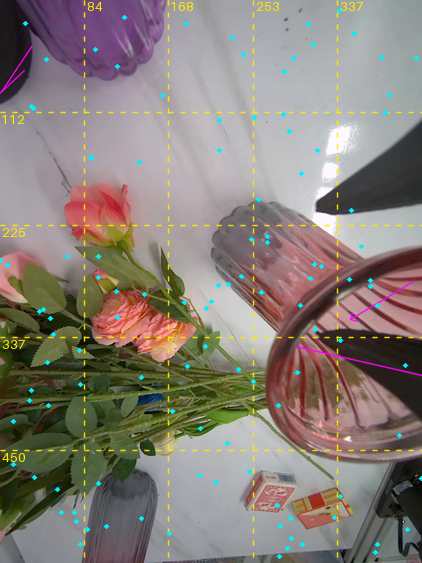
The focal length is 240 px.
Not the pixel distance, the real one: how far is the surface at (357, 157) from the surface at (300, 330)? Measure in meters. Approximately 0.269 m.
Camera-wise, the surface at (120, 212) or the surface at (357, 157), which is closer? The surface at (120, 212).
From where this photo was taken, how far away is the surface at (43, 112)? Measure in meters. Approximately 0.220 m.
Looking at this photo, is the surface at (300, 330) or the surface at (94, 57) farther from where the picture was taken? The surface at (94, 57).
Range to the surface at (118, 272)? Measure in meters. Approximately 0.247 m.
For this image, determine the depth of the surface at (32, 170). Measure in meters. Approximately 0.238 m.
